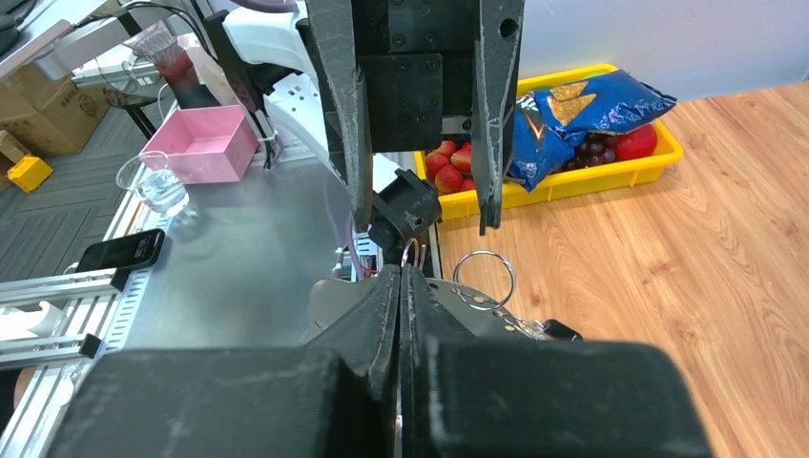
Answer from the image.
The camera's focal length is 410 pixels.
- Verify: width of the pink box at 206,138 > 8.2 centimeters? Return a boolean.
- True
